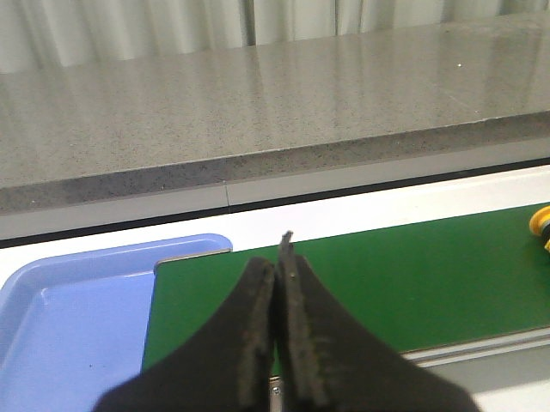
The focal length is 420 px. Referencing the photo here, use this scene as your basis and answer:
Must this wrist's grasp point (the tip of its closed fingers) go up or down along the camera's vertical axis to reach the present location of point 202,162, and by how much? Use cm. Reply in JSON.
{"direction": "up", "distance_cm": 6.8}

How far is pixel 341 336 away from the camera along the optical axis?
7.2 cm

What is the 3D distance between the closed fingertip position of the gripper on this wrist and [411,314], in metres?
0.268

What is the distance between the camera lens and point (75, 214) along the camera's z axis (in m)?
0.578

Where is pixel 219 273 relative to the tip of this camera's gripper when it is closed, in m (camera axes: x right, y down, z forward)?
(-0.054, 0.049, 0.295)

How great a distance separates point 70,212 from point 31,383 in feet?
0.772

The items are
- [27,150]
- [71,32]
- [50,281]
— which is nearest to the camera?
[50,281]

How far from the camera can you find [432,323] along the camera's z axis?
340 mm

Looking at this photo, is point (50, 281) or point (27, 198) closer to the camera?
point (50, 281)

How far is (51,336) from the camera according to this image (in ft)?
1.465

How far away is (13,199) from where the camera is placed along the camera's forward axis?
1.804 feet

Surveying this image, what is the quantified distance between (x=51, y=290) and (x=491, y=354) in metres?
0.464

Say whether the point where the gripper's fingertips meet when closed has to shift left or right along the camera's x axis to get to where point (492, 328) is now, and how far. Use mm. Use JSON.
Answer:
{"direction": "right", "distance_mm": 168}

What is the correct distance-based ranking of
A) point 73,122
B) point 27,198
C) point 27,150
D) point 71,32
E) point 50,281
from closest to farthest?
point 50,281 < point 27,198 < point 27,150 < point 73,122 < point 71,32

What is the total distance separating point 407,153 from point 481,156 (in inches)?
4.54

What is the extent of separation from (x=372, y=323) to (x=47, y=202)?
1.456ft

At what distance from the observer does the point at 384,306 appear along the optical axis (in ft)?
1.179

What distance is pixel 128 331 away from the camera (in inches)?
17.43

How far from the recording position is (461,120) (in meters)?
0.584

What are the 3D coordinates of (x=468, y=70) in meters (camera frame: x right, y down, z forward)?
(0.345, -0.211, 0.764)

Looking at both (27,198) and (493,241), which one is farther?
(27,198)

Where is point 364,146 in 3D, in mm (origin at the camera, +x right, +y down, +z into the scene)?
(122, -59, 582)

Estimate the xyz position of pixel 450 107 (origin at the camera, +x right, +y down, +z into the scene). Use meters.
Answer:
(0.257, -0.119, 0.627)

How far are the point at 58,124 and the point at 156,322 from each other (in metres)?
0.488

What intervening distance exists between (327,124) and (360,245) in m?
0.240

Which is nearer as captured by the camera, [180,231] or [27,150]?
[180,231]

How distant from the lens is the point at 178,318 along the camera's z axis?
0.367 metres
